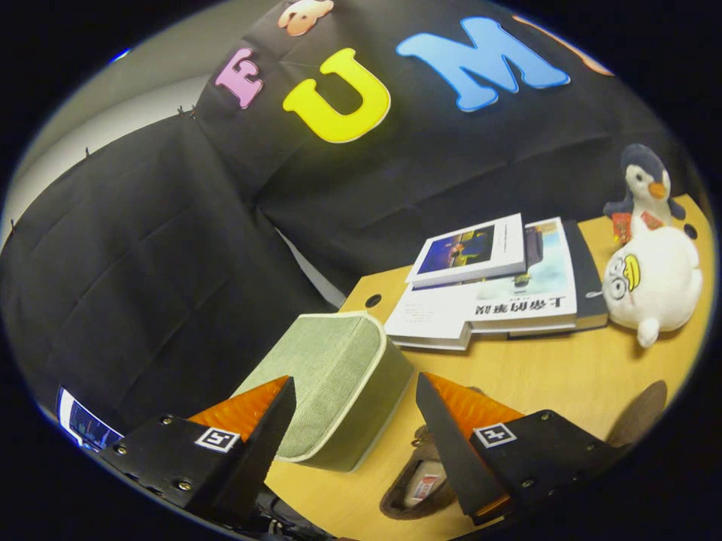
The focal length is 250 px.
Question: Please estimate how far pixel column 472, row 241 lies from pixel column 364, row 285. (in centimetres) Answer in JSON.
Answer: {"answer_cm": 46}

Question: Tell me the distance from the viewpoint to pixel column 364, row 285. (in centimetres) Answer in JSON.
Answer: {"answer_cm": 84}

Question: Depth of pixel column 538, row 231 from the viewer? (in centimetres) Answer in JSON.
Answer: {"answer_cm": 38}

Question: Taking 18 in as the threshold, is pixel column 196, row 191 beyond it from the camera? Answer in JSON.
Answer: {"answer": true}

